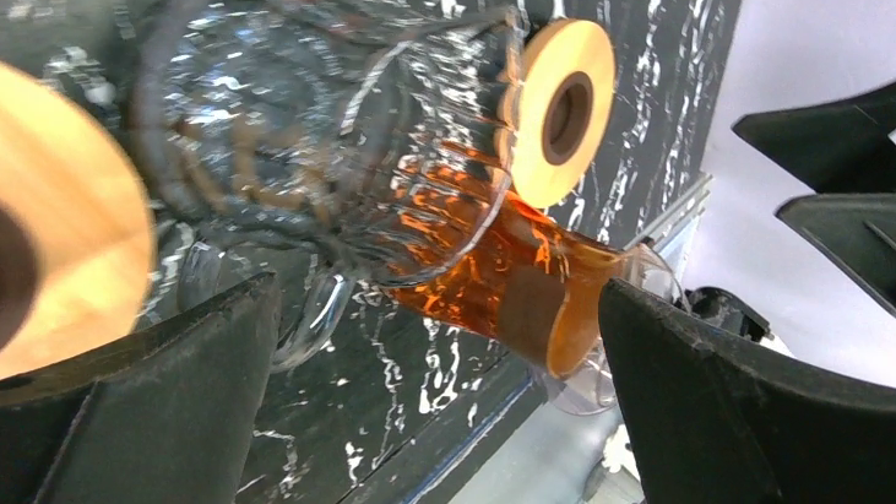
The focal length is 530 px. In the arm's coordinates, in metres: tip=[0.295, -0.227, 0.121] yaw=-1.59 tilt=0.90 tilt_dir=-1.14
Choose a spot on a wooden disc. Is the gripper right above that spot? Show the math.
Wooden disc: at (42, 204)
Where the gripper would land: (375, 244)
Gap right in the image ≈ -0.068 m
Gap up in the image ≈ 0.024 m
Image right, in the arm's axes = (cos(yaw), sin(yaw)) = (cos(-1.59), sin(-1.59)) = (-0.019, -1.000)
Image up, in the arm's axes = (-sin(yaw), cos(yaw)) = (1.000, -0.019)
Move = gap right × image right + gap up × image up = -0.068 × (-0.019, -1.000) + 0.024 × (1.000, -0.019) = (0.025, 0.068) m
New position = tip + move = (0.295, -0.227) + (0.025, 0.068) = (0.320, -0.159) m
Length of the move = √(0.025² + 0.068²) = 0.072 m
Lined up (within 0.02 m)? 0.072 ≥ 0.02, so no
